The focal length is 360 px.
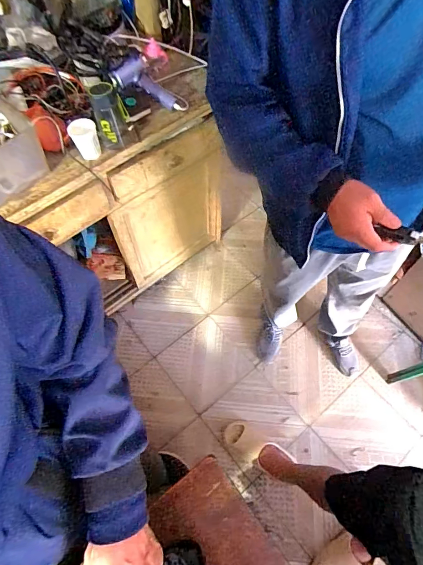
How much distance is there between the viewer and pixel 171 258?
5.400 ft

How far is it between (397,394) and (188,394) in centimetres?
86.3

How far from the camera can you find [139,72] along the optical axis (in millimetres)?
1110

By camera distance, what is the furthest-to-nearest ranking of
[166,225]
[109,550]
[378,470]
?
[166,225], [378,470], [109,550]

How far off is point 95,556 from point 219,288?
1.38 meters

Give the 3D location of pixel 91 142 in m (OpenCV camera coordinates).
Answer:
(-0.318, -0.371, 0.959)

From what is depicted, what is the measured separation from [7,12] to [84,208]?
662 millimetres

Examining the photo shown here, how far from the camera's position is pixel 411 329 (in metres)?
1.57

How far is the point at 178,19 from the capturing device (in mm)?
1194

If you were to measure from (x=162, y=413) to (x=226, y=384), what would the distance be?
0.29 m

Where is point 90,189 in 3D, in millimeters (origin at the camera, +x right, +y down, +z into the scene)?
(-343, -263, 1026)

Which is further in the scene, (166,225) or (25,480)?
(166,225)

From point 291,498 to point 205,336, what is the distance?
707 millimetres

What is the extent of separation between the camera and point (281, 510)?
1.31m

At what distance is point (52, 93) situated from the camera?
104.3 cm

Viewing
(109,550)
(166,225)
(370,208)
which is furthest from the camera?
(166,225)

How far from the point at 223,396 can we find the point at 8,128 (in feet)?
3.90

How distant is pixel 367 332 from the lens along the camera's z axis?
1.60 meters

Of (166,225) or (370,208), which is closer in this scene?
(370,208)

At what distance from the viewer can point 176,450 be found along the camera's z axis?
4.551 ft

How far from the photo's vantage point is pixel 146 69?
3.691 ft

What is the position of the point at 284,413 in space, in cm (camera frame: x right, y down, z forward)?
(29.3, 52.9, 146.1)

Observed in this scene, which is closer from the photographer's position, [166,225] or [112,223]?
[112,223]
